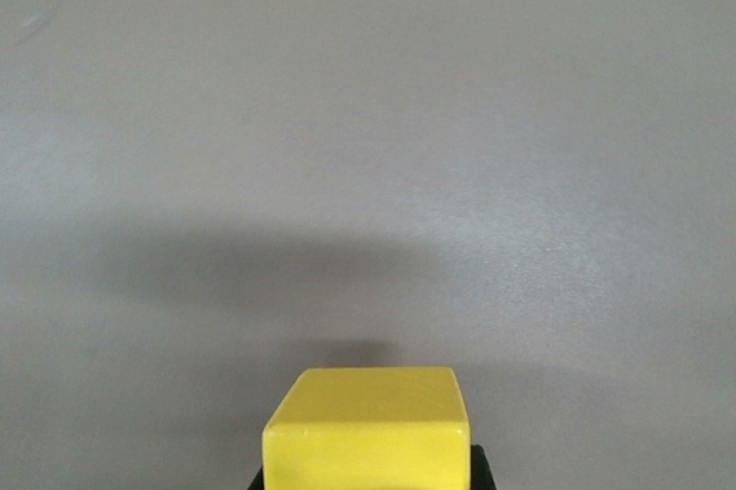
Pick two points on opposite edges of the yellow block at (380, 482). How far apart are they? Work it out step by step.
True size ≈ 4.9 cm
Edges: (265, 482), (468, 482)
Size in pixels = 468 − 265 = 203 px
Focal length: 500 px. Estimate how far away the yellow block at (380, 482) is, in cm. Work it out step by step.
Depth = focal length × true size ÷ size in pixels = 500 × 4.9 ÷ 203 = 12.1 cm
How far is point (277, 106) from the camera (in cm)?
21.4
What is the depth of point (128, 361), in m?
0.220
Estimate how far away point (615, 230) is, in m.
0.220
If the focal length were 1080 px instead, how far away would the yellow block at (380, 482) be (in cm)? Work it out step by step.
Depth = focal length × true size ÷ size in pixels = 1080 × 4.9 ÷ 203 = 26.1 cm
